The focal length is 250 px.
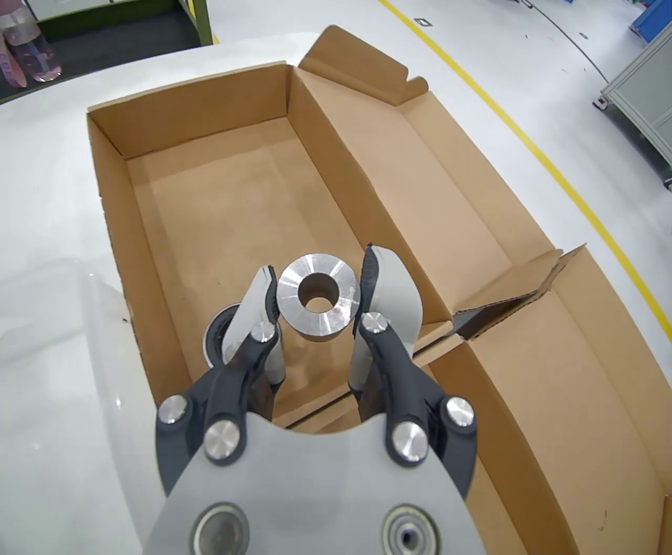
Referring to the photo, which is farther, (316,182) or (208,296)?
(316,182)

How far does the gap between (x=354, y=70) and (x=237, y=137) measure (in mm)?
171

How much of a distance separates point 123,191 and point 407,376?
298mm

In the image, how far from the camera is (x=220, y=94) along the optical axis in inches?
10.48

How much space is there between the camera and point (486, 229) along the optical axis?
0.325 metres

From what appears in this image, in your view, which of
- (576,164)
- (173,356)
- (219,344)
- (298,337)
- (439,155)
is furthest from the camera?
(576,164)

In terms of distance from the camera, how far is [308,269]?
11.6cm

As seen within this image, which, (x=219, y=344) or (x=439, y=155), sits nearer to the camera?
(x=219, y=344)

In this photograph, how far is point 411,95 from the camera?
38.5 cm

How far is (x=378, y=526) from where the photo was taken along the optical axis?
0.044 meters

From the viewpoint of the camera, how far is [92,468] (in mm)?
186

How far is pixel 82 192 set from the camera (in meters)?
0.265

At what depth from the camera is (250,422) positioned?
0.062 metres

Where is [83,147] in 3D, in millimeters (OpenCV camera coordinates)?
(-288, -144, 284)

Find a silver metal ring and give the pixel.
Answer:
(317, 300)

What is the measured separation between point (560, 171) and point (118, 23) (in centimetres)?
207.6

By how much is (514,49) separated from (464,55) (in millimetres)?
653

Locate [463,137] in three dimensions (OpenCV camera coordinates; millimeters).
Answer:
(212, -199, 369)

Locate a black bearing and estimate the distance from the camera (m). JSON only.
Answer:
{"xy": [214, 337], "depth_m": 0.165}
